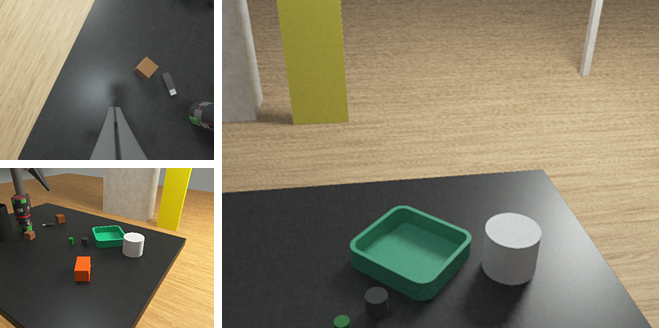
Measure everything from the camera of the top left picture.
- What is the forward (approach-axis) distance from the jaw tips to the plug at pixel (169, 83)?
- About 11.1 cm
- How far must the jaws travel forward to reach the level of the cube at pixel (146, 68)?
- About 10.8 cm
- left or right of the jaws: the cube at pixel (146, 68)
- Right
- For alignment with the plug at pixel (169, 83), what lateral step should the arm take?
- Right by 12.0 cm
